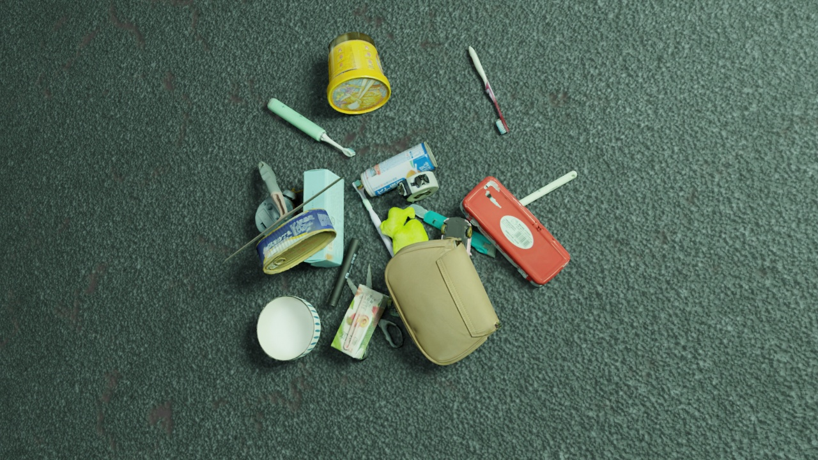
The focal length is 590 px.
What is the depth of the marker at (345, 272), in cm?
108.6
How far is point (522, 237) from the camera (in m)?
0.97
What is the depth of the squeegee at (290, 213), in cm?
107.9
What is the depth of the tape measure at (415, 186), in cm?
105.0
